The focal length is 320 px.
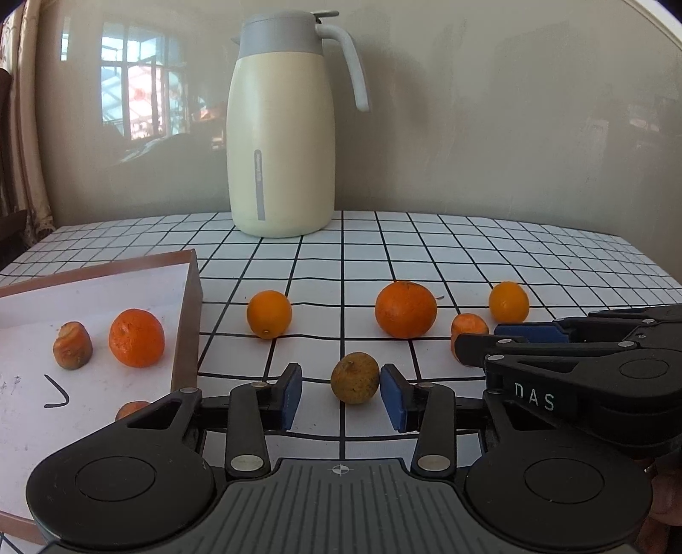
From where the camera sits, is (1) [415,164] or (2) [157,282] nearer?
(2) [157,282]

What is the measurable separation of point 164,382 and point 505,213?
0.540 metres

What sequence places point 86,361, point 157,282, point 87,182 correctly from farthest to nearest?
point 87,182 > point 157,282 > point 86,361

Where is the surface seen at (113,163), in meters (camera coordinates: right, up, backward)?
(-0.417, 0.239, -0.440)

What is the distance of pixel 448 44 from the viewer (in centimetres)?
34.6

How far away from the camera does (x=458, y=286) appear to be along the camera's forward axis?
0.935 feet

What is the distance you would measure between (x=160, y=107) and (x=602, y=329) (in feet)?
2.002

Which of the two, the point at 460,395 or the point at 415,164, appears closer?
the point at 460,395

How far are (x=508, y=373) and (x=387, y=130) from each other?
1.392 feet

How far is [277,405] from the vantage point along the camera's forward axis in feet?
0.316

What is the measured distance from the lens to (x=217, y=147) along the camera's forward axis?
440mm

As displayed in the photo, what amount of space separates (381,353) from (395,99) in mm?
381

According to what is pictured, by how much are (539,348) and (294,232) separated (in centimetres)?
30.6

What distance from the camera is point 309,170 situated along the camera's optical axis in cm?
33.6

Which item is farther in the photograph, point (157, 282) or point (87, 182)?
point (87, 182)

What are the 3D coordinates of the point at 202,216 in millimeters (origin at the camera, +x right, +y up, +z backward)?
(-209, 118, -443)

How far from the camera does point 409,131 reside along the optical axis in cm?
42.7

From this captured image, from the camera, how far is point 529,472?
5.1 centimetres

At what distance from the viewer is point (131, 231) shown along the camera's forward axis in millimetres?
403

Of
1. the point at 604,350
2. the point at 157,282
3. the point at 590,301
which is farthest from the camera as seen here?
the point at 590,301

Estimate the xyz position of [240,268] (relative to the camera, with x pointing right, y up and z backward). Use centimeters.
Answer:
(-9.9, 2.6, -30.7)

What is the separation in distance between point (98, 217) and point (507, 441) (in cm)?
70.3

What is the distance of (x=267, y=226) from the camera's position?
0.353m
